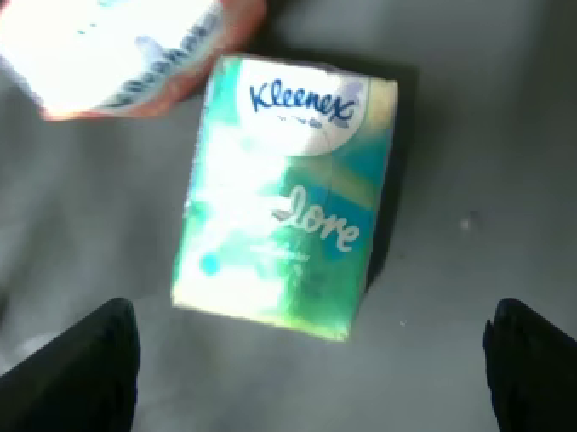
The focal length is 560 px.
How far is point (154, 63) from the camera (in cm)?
11.5
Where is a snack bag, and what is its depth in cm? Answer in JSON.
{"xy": [109, 31], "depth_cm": 11.1}
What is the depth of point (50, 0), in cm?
11.0
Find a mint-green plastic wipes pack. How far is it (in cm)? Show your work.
Location: (298, 119)
Opposite edges: (260, 320), (309, 65)
Size in pixels = √((309 − 260)² + (320 − 65)²) = 260 px
True size ≈ 7.2 cm
Depth = focal length × true size ÷ size in pixels = 560 × 7.2 ÷ 260 = 15.5 cm
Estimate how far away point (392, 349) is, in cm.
18.1
